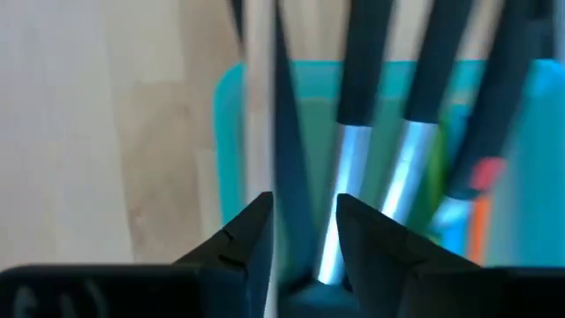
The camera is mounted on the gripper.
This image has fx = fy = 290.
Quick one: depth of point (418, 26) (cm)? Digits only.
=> 20.6
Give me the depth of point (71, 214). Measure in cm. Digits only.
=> 18.5
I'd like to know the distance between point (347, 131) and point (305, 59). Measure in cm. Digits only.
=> 8.3
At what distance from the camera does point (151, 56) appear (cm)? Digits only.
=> 18.5
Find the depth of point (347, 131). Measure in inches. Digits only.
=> 5.3
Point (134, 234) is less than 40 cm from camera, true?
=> yes
